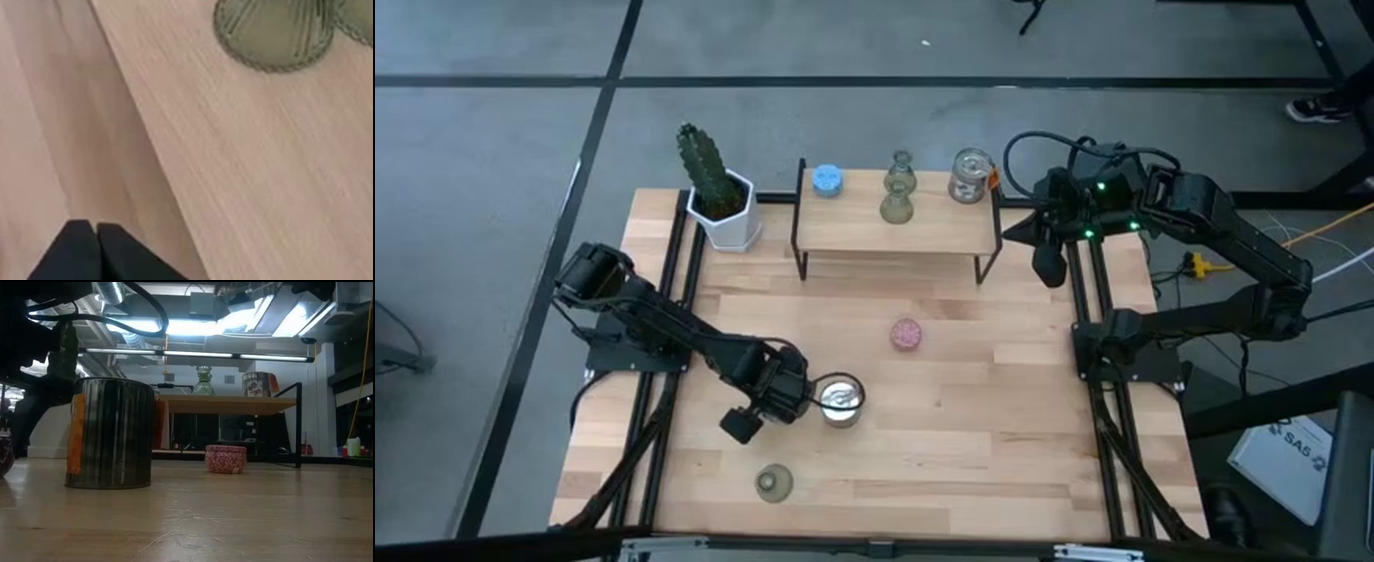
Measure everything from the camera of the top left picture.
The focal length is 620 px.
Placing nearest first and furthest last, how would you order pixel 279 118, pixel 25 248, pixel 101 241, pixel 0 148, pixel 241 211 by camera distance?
1. pixel 101 241
2. pixel 241 211
3. pixel 279 118
4. pixel 25 248
5. pixel 0 148

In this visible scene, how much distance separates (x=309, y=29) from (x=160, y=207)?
0.590 ft

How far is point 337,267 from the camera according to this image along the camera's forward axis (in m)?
0.317

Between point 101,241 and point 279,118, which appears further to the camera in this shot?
point 279,118

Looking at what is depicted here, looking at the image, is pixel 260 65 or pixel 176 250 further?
pixel 176 250

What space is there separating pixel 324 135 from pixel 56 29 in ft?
0.943

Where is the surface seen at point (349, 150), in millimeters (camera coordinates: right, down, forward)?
(82, 6, 350)

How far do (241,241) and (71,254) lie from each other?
9.29 inches

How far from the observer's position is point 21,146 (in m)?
0.486

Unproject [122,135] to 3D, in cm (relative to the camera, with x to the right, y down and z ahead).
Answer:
(-5.4, -0.4, 50.3)

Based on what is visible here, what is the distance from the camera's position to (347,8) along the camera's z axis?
14.95 inches

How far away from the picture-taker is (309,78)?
370 mm

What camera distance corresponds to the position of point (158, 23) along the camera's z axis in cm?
37.9

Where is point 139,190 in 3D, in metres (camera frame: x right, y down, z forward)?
(-0.038, 0.039, 0.482)

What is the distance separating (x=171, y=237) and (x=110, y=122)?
4.29 inches

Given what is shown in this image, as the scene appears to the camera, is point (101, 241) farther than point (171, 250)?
No

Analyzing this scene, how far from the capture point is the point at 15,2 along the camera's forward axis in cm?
55.5

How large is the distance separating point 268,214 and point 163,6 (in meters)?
0.144

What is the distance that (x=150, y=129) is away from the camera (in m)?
0.342

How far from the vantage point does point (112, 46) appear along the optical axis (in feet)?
1.204

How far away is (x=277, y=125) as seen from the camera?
13.91 inches

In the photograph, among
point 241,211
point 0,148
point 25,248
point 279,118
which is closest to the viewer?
point 241,211

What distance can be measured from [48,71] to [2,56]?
0.045 m
